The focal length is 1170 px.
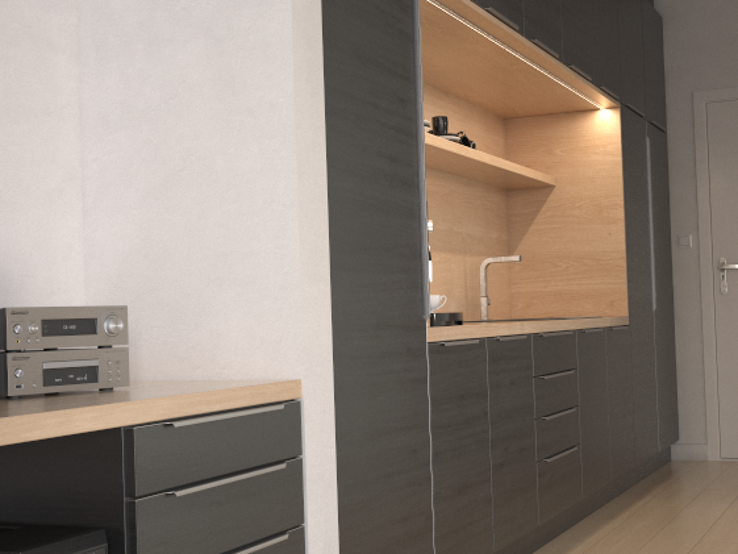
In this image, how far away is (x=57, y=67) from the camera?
2826mm

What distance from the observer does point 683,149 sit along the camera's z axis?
677 centimetres

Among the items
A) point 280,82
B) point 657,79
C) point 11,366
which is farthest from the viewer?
point 657,79

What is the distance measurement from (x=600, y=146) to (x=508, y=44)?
157 centimetres

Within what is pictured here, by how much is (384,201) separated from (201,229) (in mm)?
556

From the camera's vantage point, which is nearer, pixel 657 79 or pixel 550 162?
pixel 550 162

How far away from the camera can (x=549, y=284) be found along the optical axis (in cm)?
583

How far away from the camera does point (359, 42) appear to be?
2982mm

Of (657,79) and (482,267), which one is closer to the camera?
(482,267)

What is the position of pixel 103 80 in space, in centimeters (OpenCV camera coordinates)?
(-65, -48, 287)

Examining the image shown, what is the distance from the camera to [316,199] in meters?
2.72

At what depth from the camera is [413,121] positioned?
328 cm

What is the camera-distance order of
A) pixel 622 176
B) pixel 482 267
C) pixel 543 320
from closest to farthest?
pixel 543 320 → pixel 482 267 → pixel 622 176

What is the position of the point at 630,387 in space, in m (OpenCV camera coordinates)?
(1.27, 0.54, 5.64)

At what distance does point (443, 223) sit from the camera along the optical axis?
510 cm

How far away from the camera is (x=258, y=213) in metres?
2.68

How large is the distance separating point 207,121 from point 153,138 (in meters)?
0.15

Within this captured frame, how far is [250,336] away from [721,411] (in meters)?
4.63

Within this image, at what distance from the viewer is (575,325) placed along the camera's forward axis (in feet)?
15.6

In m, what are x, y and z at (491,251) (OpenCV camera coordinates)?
(0.60, -0.12, 5.66)

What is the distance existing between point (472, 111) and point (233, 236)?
3005 mm

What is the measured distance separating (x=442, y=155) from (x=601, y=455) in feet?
5.00

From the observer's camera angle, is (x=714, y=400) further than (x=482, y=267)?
Yes
